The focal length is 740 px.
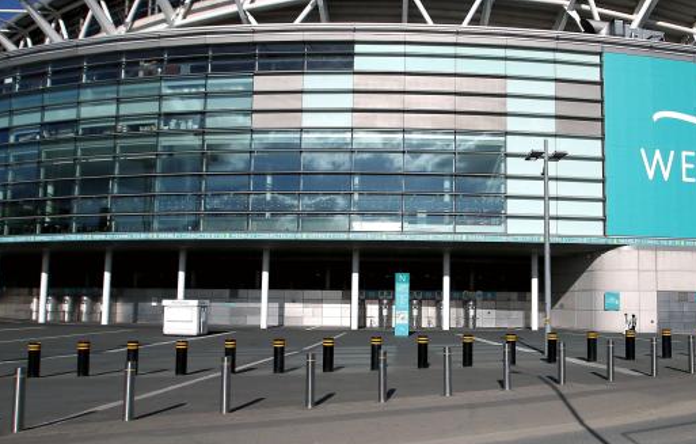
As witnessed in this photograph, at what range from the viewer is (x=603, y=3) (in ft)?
143

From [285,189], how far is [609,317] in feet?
57.7

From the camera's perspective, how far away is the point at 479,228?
36644 mm

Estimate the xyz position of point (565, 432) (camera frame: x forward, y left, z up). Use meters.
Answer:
(10.70, -3.22, -3.12)

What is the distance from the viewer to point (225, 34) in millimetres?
39370

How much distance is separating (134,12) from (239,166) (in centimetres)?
1621

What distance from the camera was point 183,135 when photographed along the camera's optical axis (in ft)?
131

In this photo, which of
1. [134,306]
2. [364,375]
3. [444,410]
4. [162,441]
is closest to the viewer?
[162,441]

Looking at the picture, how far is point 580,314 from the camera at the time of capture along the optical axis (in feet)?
125

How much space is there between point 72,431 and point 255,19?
131ft

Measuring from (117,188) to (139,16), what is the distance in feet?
55.7

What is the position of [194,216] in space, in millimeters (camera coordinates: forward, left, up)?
(39235, 7676, 314)

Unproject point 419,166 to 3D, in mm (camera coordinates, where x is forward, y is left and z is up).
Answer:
(37064, -3674, 2819)

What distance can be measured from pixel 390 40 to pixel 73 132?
1823 cm

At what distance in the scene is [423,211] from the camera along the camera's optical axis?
36954mm

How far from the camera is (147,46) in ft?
134

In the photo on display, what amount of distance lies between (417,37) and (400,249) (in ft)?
36.7

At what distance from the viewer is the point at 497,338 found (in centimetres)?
3223

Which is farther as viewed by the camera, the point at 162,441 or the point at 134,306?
the point at 134,306

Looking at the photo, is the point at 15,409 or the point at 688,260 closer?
the point at 15,409

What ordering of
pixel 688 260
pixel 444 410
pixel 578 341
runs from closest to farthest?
pixel 444 410 < pixel 578 341 < pixel 688 260

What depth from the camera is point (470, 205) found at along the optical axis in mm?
36736
